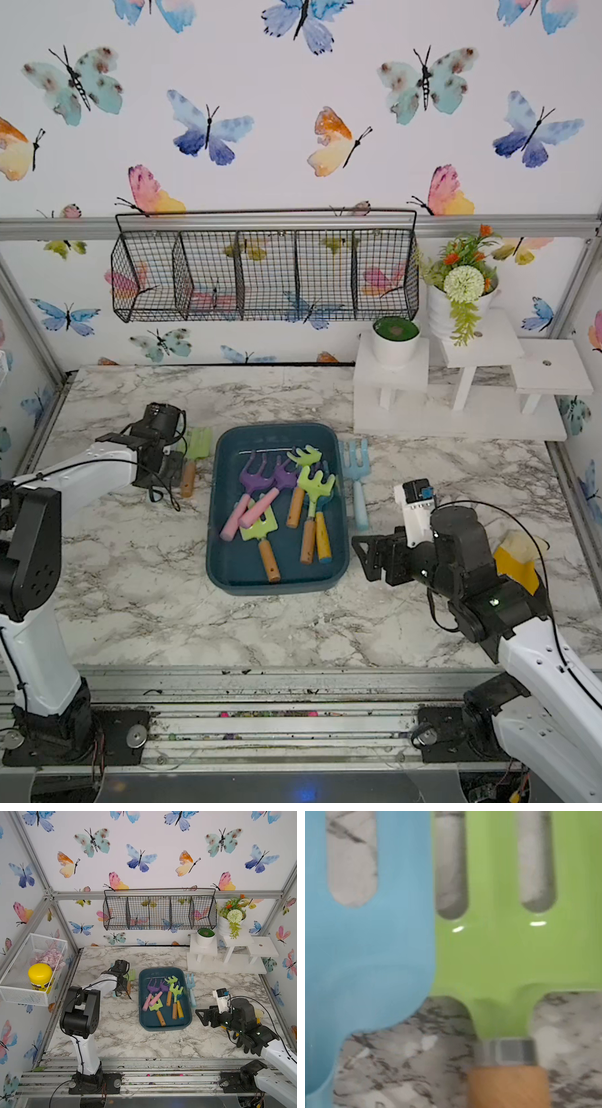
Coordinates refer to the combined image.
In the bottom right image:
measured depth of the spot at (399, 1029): 14.1 cm
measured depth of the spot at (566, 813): 15.8 cm
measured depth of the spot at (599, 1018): 15.0 cm
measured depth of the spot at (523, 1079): 12.3 cm
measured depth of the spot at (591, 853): 15.5 cm
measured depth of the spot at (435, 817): 15.8 cm
